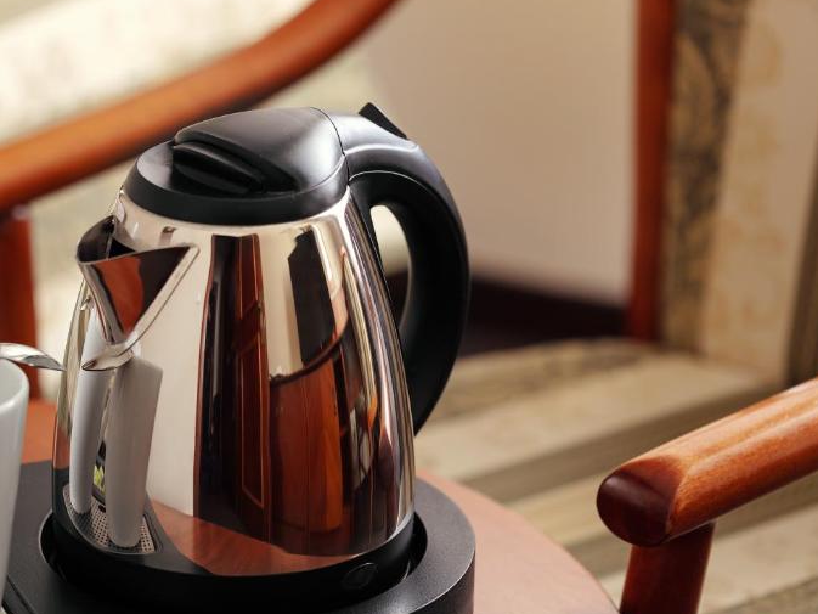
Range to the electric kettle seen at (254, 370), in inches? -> About 40 in.
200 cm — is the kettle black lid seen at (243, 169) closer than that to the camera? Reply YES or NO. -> YES.
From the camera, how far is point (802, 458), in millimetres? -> About 1147 mm from the camera.
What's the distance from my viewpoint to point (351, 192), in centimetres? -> About 104 cm.
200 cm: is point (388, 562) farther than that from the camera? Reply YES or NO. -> NO.
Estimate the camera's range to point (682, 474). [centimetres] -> About 109 cm from the camera.
